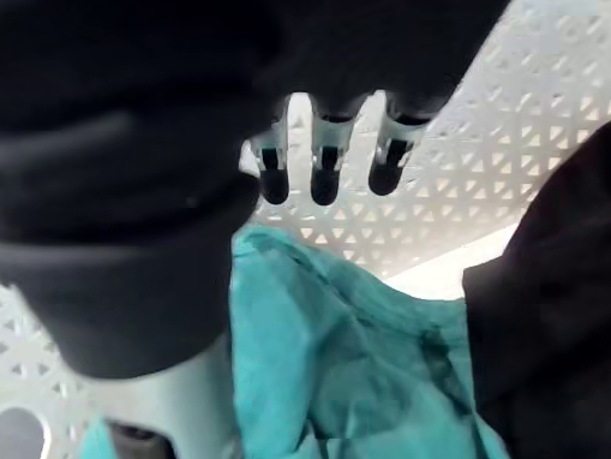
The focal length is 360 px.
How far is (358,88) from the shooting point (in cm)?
7.0

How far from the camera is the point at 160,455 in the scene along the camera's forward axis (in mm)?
64

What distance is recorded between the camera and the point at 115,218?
5.1 centimetres

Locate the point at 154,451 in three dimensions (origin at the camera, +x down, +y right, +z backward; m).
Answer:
(0.039, -0.027, -0.064)

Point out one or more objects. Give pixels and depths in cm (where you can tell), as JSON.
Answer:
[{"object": "basket wall", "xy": [521, 96]}, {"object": "teal cloth", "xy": [341, 385], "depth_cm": 14.3}]

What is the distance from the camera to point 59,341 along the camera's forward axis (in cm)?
5.8

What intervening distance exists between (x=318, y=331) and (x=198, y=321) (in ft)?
0.316

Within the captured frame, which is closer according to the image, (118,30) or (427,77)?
(118,30)

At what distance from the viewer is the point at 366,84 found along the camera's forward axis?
0.227 feet

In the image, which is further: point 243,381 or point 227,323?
point 243,381

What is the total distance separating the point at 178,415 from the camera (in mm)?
63

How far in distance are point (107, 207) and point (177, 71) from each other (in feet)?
0.065

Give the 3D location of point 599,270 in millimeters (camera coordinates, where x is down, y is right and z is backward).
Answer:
(14, 101, -121)

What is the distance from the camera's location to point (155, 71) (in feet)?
0.143

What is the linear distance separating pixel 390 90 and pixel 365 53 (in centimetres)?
1.4

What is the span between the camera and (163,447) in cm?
6.4

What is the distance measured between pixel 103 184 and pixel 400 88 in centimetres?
5.7

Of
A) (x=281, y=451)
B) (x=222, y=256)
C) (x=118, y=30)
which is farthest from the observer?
(x=281, y=451)
